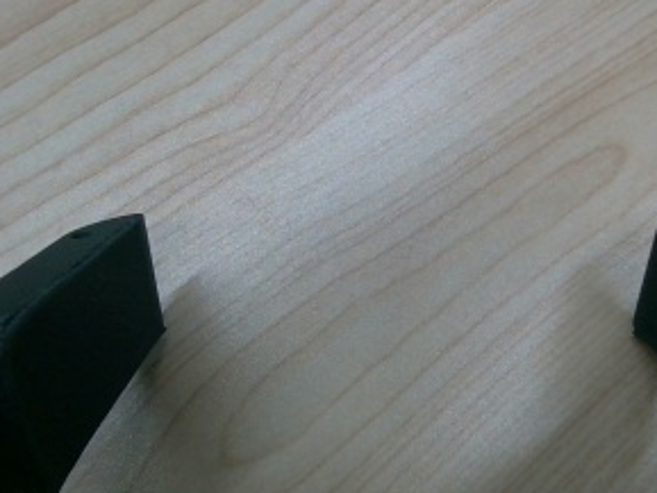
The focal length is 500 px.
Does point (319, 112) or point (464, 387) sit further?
point (319, 112)

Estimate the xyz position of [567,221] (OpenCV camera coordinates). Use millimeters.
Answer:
(51, -5, 103)

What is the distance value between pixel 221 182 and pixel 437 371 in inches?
2.39

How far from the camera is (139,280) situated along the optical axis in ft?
0.265

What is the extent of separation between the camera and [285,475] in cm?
8.9

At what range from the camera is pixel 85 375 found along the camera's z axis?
68 millimetres

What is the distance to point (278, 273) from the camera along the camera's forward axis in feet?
0.335

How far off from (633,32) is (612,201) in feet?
0.162

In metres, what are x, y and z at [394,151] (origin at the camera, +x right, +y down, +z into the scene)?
(0.015, -0.021, 0.111)

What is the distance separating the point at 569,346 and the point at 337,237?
5.1 cm

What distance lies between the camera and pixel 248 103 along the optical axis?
11.7 cm

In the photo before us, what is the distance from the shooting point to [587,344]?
0.306 feet

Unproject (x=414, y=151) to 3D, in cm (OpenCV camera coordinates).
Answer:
(2.0, -2.1, 11.0)

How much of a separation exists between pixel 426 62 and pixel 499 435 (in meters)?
0.086

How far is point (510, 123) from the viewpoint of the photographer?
0.366ft

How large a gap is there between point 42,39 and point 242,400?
10.2 centimetres

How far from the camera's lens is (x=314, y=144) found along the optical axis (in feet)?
0.368

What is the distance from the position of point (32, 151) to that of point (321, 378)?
0.271 feet

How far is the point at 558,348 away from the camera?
0.307 ft

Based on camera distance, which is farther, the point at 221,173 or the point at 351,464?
the point at 221,173
